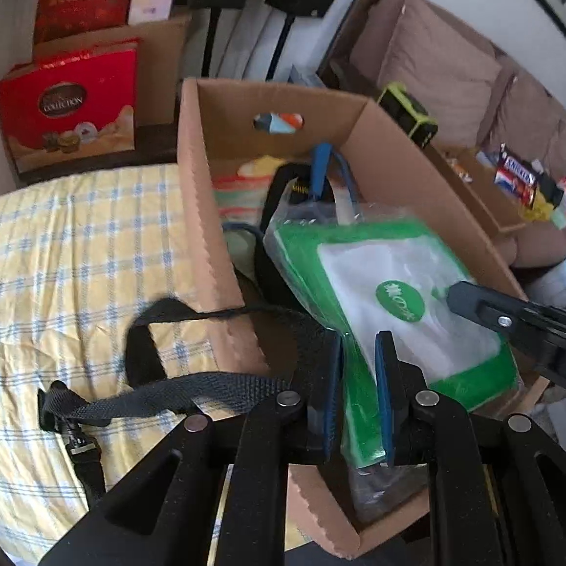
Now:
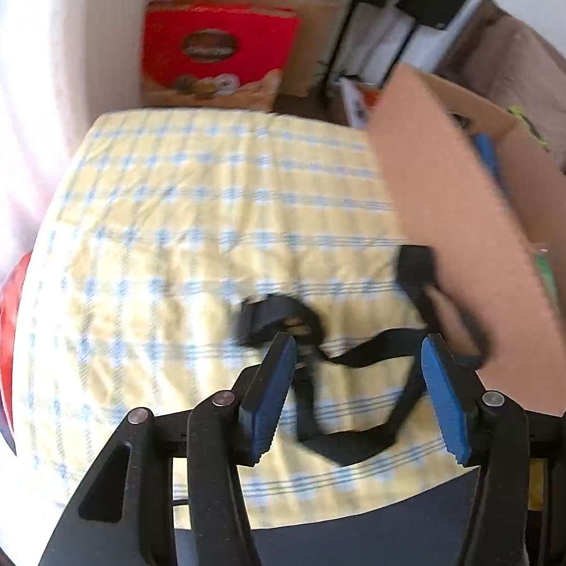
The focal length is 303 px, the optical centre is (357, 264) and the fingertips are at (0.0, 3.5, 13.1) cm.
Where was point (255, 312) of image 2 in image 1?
[41, 402]
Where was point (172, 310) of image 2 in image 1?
[9, 400]
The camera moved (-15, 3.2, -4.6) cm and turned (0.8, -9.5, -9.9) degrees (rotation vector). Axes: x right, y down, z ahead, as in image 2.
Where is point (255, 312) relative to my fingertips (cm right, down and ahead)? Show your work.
In image 1: (41, 402)
Lens distortion: too large to triangulate
Depth by eye ≈ 18.5 cm
Right of the camera ≈ -6.5 cm
Down from the camera ≈ 3.1 cm
From the fingertips = (right, down, depth) - fingertips = (-6.5, 3.1, 18.5) - (0.0, 3.5, 13.1) = (-6.5, -0.4, 5.4) cm
Would closing now pinch that exact spot? no
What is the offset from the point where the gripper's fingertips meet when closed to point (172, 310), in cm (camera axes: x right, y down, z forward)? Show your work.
In image 1: (9, 400)
Lens distortion: too large to triangulate
Depth by eye ≈ 18.4 cm
Right of the camera ≈ -13.1 cm
Down from the camera ≈ 3.3 cm
From the fingertips = (right, down, depth) - fingertips = (-13.1, 3.3, 18.4) - (0.0, 3.5, 13.1) = (-13.1, -0.2, 5.3) cm
Would closing now pinch that exact spot? no
